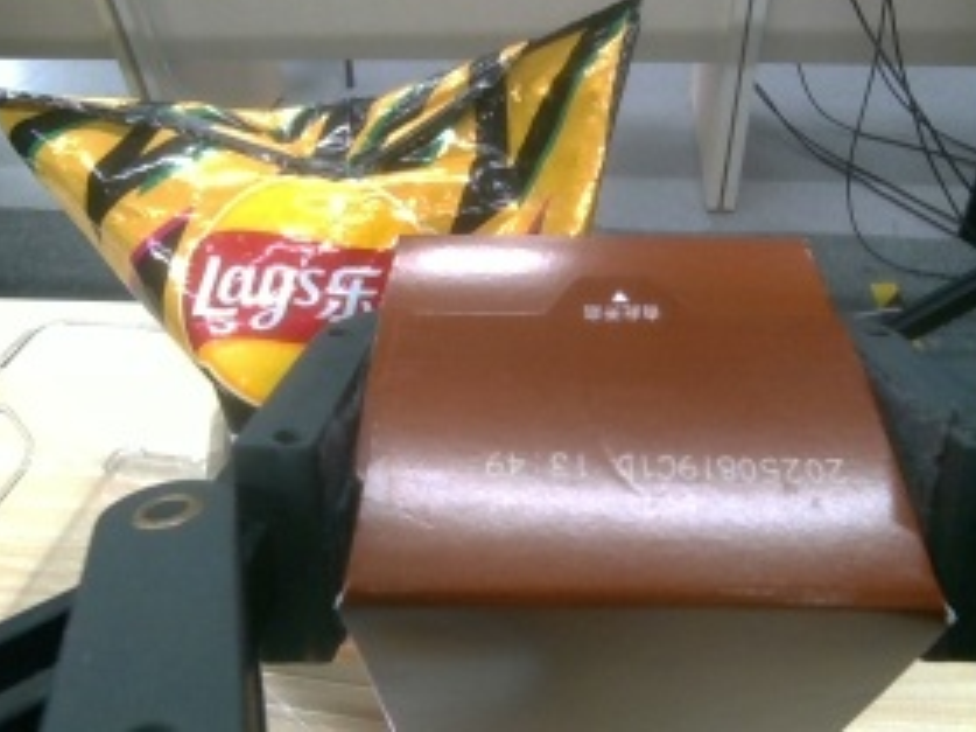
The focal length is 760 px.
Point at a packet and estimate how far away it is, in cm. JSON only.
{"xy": [246, 208], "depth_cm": 17.2}
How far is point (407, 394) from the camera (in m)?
0.079
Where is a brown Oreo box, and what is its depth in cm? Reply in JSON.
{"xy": [641, 562], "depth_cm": 6.6}
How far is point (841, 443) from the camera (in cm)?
7.6
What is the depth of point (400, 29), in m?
1.431
